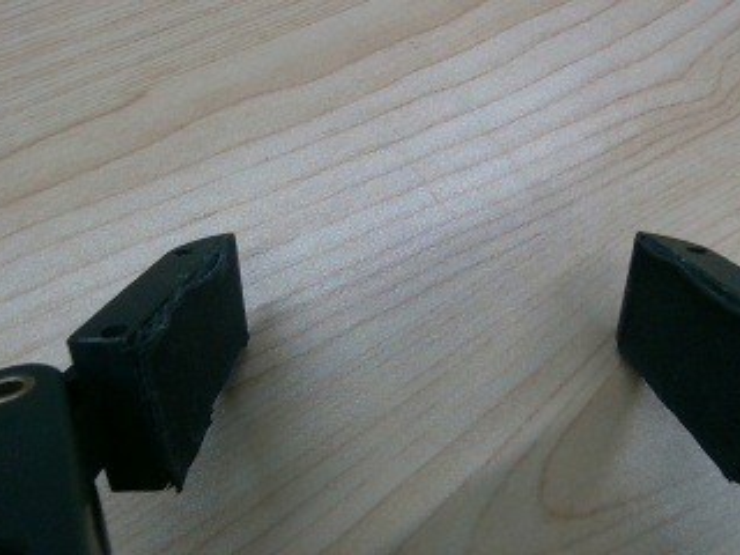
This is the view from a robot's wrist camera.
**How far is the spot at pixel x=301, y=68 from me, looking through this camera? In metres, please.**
0.135 m

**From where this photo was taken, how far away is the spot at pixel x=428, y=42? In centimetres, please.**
13.7 cm

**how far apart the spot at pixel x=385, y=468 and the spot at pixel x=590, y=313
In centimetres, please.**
5.3 cm

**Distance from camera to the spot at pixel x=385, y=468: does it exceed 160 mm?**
No

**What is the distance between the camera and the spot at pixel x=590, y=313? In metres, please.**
0.103 m

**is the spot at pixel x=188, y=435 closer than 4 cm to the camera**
No

